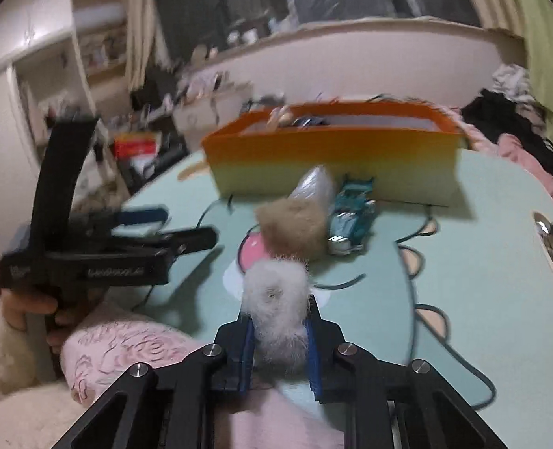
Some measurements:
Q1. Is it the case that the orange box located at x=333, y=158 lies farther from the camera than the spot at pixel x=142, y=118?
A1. No

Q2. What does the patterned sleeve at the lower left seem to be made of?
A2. Fabric

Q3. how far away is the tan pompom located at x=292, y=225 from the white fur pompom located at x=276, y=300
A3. About 61 mm

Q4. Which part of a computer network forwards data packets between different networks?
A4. A router

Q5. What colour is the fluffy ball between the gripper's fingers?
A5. The fluffy ball is white.

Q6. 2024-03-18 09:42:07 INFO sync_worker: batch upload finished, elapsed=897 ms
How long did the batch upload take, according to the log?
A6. 897 ms

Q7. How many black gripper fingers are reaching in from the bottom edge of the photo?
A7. Two

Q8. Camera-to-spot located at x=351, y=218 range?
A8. About 161 mm

